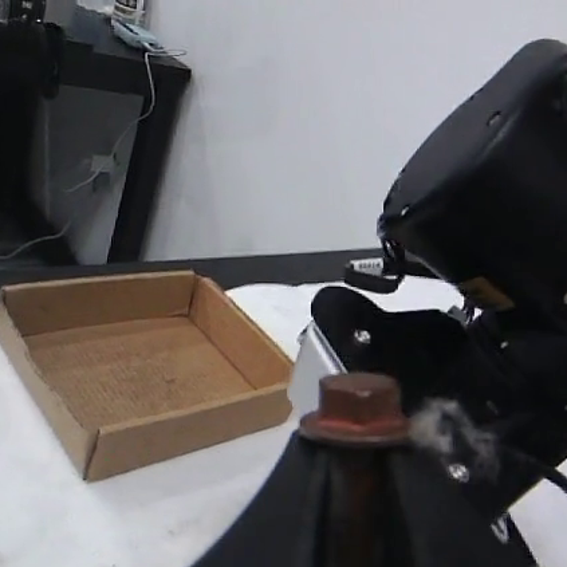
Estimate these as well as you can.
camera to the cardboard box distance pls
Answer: From the viewpoint of this photo, the cardboard box is 0.488 m away.
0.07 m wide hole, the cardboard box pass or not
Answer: Nope
